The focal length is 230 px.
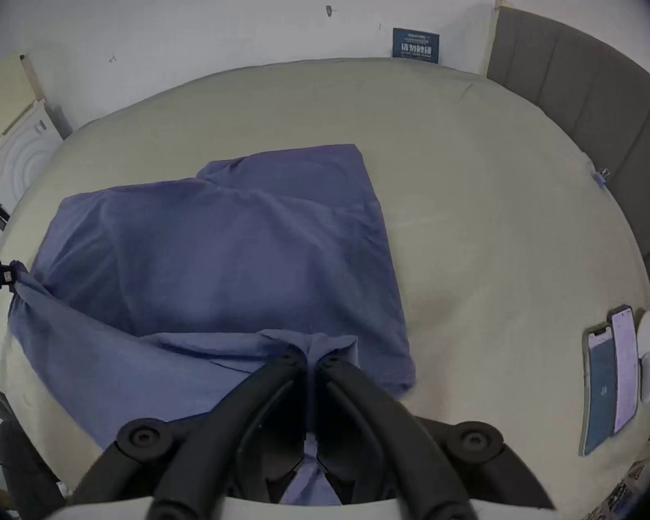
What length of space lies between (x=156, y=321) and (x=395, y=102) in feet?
1.567

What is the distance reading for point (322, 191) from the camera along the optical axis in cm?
21.3

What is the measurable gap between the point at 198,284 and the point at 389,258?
161 millimetres

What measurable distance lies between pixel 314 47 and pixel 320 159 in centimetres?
73.4

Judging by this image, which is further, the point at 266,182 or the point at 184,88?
the point at 184,88

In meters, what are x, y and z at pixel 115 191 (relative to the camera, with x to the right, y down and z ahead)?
(-0.315, -0.098, 0.247)

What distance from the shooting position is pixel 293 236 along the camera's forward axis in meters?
0.193

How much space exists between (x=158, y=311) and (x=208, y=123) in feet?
1.217

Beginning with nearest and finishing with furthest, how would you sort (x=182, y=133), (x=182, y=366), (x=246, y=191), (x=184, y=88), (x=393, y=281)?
(x=182, y=366), (x=393, y=281), (x=246, y=191), (x=182, y=133), (x=184, y=88)

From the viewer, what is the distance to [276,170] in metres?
0.222

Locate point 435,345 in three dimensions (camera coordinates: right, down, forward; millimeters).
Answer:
(84, 66, 160)

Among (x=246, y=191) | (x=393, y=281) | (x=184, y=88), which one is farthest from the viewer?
(x=184, y=88)

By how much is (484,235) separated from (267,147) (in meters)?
0.290

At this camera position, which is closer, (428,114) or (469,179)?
(469,179)

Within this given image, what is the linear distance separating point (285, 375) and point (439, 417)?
0.133 metres

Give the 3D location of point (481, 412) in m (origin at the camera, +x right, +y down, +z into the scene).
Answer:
(0.121, 0.119, 0.129)

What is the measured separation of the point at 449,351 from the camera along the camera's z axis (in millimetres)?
156

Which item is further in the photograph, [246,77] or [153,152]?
[246,77]

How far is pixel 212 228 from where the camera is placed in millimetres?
203

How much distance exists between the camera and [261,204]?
0.207 metres

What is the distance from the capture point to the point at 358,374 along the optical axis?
8.1 cm

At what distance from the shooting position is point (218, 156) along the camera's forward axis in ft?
0.960

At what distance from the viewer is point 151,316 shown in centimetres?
16.6
